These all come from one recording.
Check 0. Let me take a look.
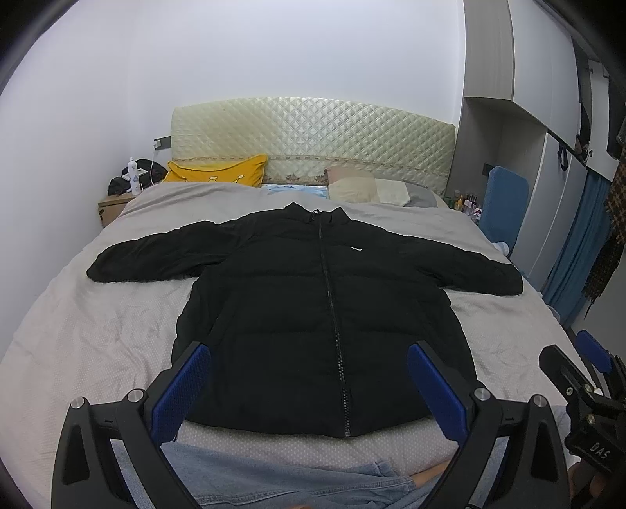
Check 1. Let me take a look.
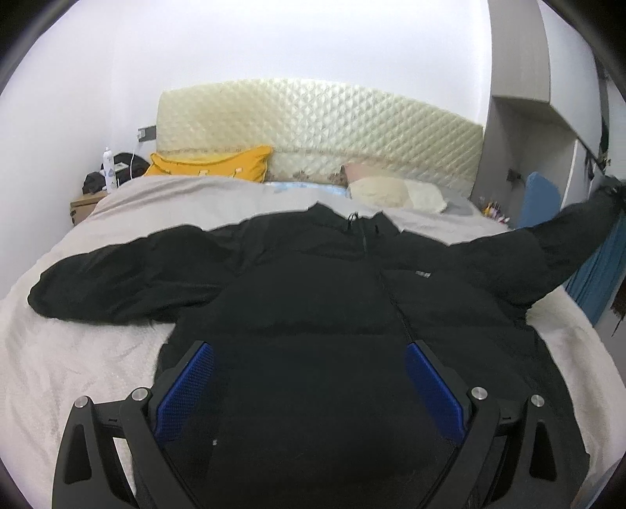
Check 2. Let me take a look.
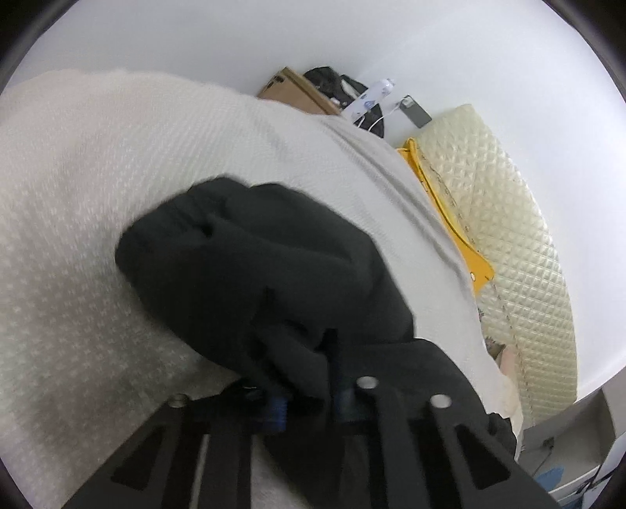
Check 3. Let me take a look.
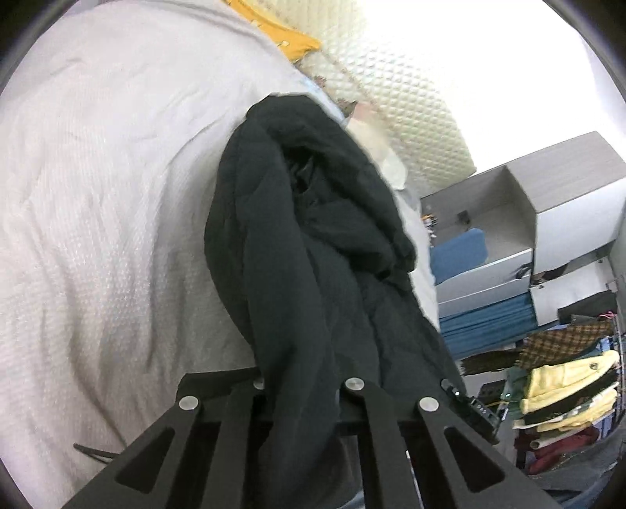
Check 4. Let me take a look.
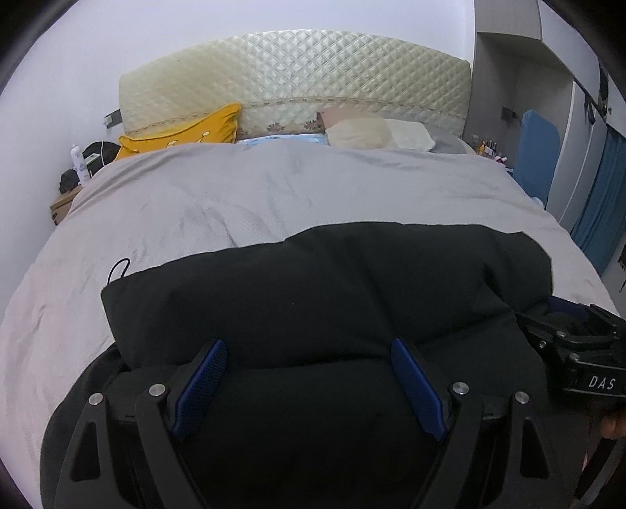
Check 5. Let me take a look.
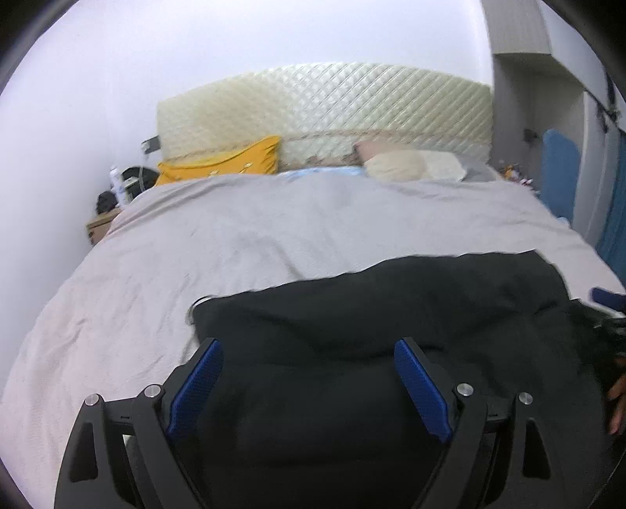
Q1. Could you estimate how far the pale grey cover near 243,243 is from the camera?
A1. Roughly 49.4 cm from the viewpoint.

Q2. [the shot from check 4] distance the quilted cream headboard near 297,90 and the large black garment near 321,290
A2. My estimate is 103.8 cm.

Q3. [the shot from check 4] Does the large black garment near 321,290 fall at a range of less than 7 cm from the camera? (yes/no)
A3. No.

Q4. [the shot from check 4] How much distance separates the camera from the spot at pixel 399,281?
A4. Estimated at 12.6 cm.

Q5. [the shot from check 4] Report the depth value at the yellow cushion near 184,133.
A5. Around 75.3 cm.

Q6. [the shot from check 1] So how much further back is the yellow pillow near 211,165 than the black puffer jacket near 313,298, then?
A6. I'd say 59.3 cm.

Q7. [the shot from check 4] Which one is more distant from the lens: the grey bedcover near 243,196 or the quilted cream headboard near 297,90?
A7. The quilted cream headboard is the farther one.

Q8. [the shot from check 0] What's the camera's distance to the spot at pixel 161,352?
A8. Depth: 37.7 cm.

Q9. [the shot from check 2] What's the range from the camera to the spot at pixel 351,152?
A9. Estimated at 44.2 cm.

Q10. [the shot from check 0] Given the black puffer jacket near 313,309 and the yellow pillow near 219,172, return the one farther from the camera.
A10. I think the yellow pillow.

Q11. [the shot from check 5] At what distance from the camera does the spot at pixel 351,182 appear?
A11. The depth is 66.8 cm.

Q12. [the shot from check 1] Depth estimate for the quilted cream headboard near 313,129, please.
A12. Somewhere near 96.2 cm.

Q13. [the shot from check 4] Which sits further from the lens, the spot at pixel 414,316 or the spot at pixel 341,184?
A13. Looks like the spot at pixel 341,184.

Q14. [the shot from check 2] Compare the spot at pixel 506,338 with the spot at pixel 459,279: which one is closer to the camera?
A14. The closer one is the spot at pixel 459,279.

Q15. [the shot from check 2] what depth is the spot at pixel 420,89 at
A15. About 78.1 cm from the camera.

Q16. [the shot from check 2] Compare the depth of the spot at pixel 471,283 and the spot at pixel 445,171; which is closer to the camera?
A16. Going with the spot at pixel 471,283.

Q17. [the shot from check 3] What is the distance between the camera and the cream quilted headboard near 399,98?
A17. The cream quilted headboard near 399,98 sits about 90.8 cm away.

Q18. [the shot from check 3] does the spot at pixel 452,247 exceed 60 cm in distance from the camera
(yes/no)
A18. Yes.

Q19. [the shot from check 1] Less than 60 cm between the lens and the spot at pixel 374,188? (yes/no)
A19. No.

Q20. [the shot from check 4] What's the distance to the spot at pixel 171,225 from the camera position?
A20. Roughly 41.8 cm.

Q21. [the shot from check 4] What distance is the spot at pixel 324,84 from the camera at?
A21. About 78.7 cm.

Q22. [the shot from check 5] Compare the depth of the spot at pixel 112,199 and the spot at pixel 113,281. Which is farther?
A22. Probably the spot at pixel 112,199.

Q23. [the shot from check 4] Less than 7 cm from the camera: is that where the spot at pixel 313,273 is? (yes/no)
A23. No.

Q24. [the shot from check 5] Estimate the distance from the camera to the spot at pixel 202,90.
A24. Around 80.4 cm.

